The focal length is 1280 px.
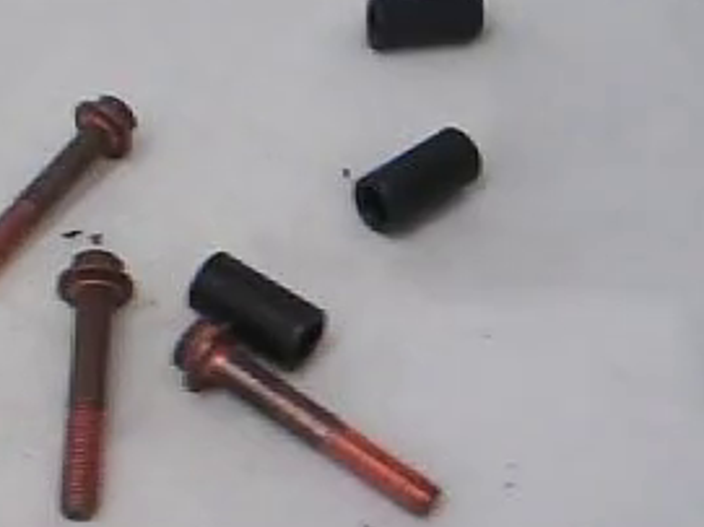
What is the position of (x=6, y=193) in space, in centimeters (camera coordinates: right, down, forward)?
(-9.8, -2.0, 35.9)

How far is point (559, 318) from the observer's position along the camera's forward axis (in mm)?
346

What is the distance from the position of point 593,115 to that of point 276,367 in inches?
5.34

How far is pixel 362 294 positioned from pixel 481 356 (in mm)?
36

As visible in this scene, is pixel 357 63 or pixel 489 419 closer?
pixel 489 419

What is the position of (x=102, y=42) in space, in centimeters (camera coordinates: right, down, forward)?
(-7.9, -7.0, 40.6)

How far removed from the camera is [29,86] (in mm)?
390

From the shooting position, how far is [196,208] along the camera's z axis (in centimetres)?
36.2

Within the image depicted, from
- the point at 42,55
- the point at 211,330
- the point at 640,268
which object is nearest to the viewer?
the point at 211,330

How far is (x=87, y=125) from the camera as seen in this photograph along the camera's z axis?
36.4cm

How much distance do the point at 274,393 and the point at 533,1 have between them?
0.188 meters

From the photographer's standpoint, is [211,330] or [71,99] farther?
[71,99]

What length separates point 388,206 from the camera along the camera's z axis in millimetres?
354

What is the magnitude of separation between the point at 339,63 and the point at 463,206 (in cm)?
6.9

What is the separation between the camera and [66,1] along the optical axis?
41.9 centimetres

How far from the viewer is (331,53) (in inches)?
16.20

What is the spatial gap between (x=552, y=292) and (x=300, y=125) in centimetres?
9.2

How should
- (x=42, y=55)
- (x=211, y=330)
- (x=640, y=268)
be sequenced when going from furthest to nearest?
(x=42, y=55) → (x=640, y=268) → (x=211, y=330)

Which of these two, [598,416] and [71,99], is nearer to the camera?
[598,416]

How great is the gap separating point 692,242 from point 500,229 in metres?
0.051

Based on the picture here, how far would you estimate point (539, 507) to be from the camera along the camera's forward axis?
1.003 feet

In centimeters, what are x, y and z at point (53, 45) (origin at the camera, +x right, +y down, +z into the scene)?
(-9.5, -6.9, 40.4)

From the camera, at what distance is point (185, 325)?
1.091ft
